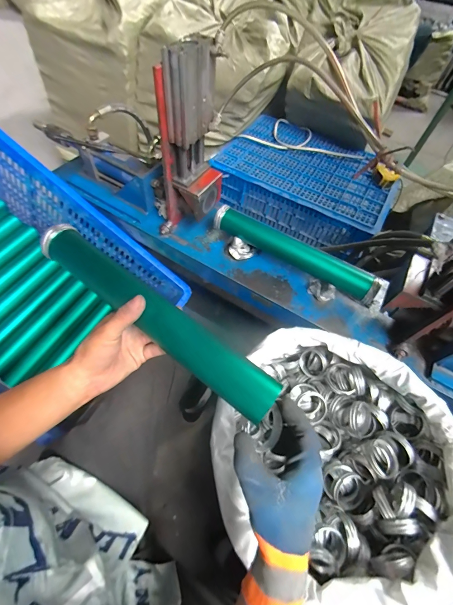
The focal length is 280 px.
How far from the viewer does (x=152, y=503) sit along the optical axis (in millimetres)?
789

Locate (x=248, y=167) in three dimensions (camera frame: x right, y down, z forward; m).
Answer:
(0.081, -0.496, 1.037)

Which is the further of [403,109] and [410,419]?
[403,109]

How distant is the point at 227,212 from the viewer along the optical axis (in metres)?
0.619

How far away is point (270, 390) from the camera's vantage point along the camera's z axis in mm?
309

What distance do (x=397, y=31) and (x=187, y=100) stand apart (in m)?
0.949

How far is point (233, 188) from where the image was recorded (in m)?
1.057

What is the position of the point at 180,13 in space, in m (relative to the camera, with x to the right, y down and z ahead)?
(-0.137, -0.869, 0.836)

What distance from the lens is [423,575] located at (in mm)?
365

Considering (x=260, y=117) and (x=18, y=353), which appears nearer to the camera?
(x=18, y=353)

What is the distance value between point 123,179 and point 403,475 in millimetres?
830

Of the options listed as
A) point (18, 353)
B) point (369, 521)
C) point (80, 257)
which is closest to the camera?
point (80, 257)

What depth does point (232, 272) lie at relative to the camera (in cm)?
62.7

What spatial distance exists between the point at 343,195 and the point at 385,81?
1.154 feet

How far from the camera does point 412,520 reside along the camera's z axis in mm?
422

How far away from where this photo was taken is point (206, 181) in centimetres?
58.6

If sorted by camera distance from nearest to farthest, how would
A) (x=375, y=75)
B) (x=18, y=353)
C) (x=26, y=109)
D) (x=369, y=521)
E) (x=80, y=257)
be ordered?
(x=80, y=257) → (x=369, y=521) → (x=18, y=353) → (x=375, y=75) → (x=26, y=109)

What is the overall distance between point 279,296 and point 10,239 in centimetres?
82.4

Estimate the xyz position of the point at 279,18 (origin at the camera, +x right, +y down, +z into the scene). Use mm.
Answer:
(173, -933, 917)

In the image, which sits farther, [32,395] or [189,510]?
[189,510]

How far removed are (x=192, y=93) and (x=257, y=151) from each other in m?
0.704

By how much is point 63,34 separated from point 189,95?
2.726 feet

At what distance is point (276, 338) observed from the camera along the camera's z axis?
53.5cm
